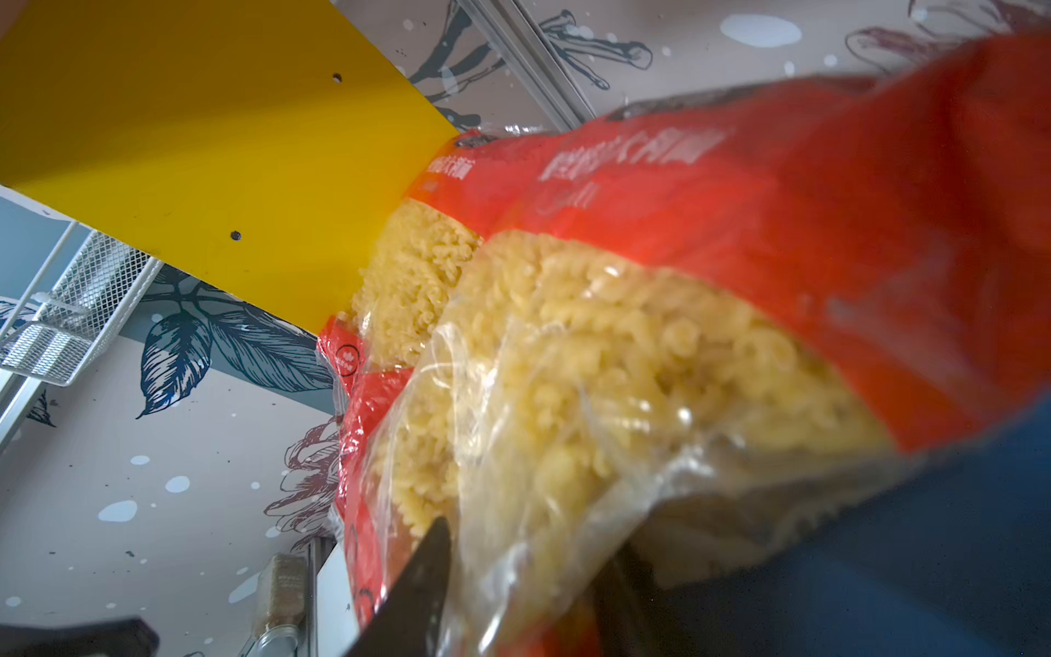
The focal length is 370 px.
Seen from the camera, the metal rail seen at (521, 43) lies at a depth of 484 millimetres.
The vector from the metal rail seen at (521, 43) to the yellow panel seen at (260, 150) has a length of 372 millimetres.
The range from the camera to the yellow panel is 255 millimetres.
